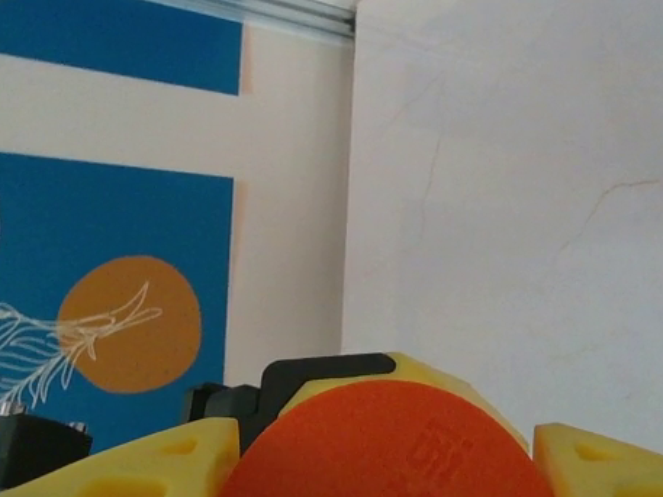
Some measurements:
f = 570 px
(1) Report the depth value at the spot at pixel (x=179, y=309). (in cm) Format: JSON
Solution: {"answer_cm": 71.6}
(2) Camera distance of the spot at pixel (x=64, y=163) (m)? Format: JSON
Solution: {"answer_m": 0.677}
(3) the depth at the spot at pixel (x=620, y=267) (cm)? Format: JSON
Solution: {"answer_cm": 34.0}
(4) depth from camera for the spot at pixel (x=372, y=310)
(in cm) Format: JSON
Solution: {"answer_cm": 64.8}
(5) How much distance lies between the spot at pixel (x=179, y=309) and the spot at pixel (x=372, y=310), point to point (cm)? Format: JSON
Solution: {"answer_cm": 24.2}
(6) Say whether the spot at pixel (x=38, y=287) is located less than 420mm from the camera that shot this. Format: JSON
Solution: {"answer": false}
